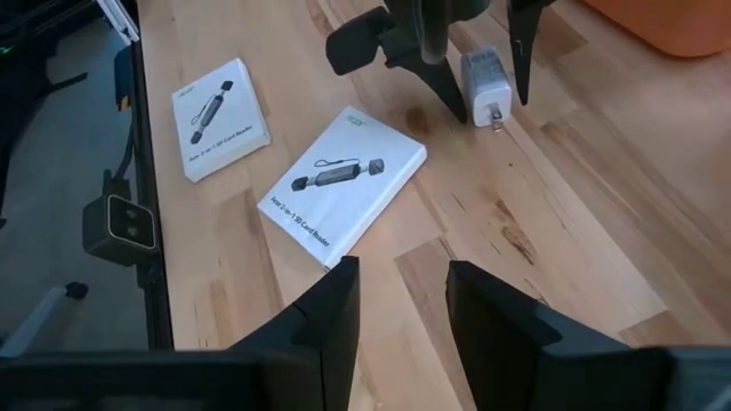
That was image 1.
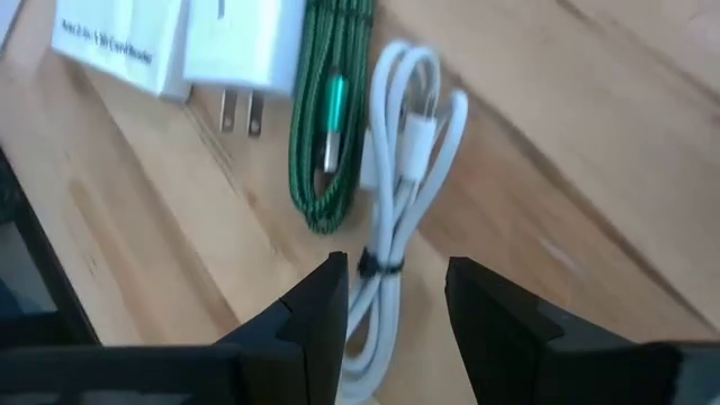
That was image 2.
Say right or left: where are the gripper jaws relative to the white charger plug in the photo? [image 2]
Right.
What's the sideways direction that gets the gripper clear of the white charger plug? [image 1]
Left.
